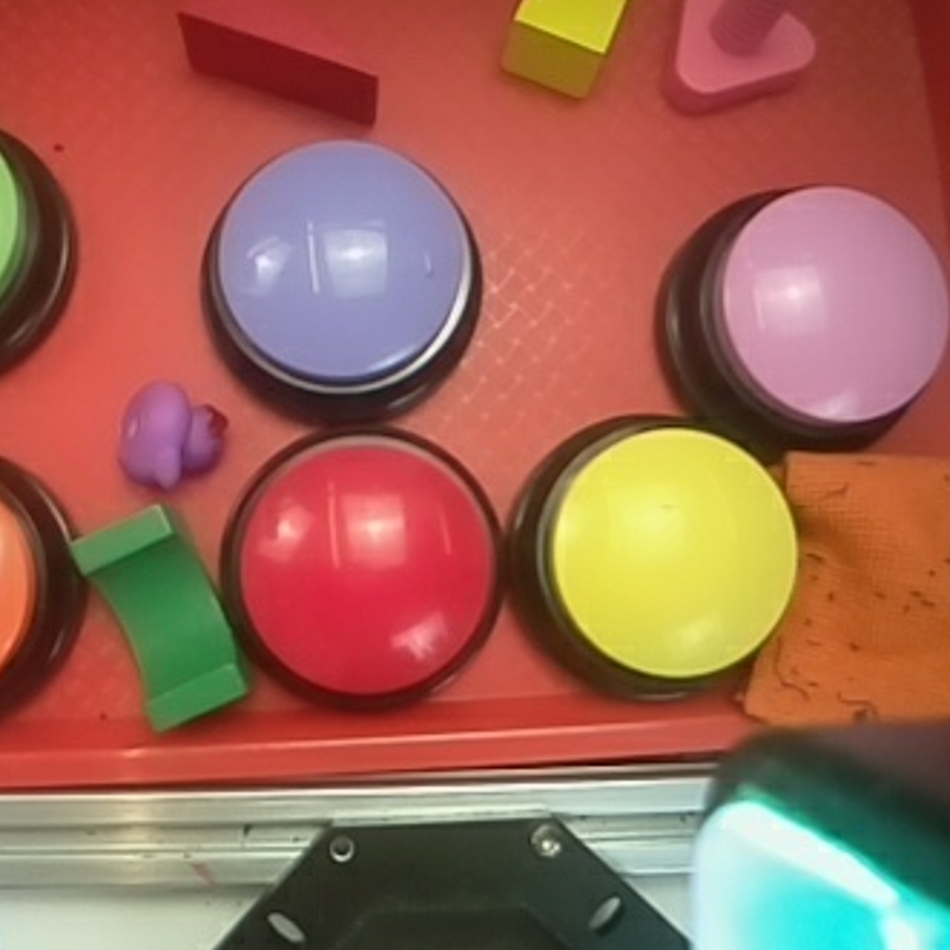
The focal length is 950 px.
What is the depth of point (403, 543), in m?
0.268
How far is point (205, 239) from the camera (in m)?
0.306
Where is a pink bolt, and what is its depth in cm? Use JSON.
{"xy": [741, 21], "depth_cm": 28.2}
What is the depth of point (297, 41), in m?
0.280
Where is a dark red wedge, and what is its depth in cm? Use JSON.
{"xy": [276, 55], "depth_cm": 28.6}
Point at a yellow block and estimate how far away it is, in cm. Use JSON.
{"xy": [578, 10], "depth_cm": 28.7}
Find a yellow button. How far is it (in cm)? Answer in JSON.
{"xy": [667, 552], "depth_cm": 26.7}
